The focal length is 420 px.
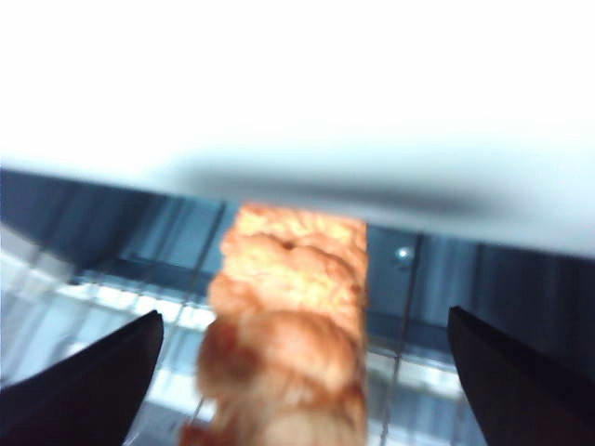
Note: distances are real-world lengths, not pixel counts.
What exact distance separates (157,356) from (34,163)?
0.236 ft

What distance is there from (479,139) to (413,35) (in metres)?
0.024

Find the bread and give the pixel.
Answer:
[283,279]

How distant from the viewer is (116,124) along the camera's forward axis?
0.301 ft

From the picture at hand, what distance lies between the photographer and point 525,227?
9.6 centimetres

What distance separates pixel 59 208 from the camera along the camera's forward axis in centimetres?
22.1

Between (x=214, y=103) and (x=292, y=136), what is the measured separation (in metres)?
0.015

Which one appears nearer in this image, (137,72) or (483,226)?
(137,72)

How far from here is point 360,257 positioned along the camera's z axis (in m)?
0.130

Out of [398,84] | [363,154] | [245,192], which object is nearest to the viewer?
[398,84]

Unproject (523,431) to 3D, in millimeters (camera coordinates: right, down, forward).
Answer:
(45, 44, 87)

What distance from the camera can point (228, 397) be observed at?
4.36 inches

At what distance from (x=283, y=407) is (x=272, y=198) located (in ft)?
0.179

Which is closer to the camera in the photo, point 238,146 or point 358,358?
point 238,146

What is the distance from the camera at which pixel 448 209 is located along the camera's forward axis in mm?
96

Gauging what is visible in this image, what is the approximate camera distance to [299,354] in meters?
0.112

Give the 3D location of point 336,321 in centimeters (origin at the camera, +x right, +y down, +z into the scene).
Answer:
(0.9, 2.9, 11.9)

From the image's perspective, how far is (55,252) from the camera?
0.735ft
